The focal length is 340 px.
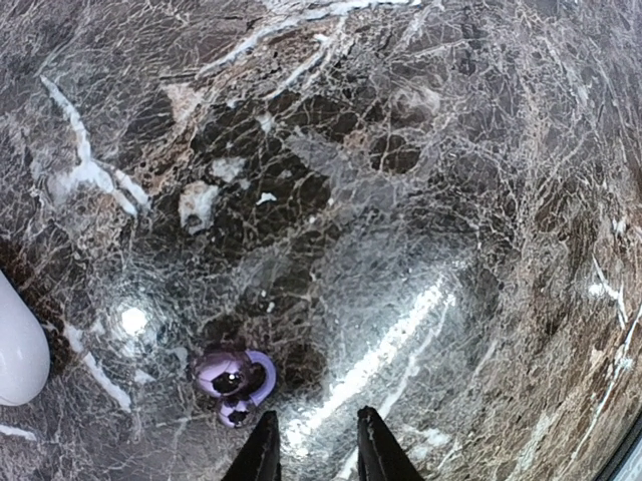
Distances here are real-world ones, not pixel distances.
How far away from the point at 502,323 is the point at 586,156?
4.04 inches

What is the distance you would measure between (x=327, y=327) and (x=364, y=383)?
2.7 centimetres

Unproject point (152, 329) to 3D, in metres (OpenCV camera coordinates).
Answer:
(-0.053, 0.029, 0.104)

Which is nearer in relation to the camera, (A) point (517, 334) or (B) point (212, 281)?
(B) point (212, 281)

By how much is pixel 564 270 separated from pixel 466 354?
2.69 inches

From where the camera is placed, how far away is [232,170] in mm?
107

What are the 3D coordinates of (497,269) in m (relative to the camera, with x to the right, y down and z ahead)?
(0.076, 0.011, 0.128)

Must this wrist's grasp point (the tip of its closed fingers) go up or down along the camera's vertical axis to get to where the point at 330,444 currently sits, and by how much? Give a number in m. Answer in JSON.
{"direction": "down", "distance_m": 0.025}

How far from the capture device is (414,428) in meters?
0.125

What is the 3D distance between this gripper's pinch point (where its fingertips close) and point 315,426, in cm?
2.9

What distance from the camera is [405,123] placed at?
118mm

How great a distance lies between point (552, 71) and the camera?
133 mm

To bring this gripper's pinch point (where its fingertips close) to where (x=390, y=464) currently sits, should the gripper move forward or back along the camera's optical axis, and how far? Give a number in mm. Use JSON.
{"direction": "back", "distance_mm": 28}

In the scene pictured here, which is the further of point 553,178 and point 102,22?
point 553,178

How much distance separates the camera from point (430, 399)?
0.410ft

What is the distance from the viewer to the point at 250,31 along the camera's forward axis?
10.6cm

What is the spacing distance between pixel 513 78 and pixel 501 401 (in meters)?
0.150

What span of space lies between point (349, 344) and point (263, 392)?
34 millimetres

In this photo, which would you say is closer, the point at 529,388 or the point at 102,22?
the point at 102,22

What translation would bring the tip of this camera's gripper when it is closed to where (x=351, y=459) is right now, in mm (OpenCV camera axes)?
(13, 34, 28)

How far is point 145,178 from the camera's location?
0.102 m

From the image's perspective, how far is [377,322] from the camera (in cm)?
11.9

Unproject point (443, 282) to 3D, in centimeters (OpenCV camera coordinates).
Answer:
(5.0, 1.5, 12.3)

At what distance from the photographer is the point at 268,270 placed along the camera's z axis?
11.1 cm

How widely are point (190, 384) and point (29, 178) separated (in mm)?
94
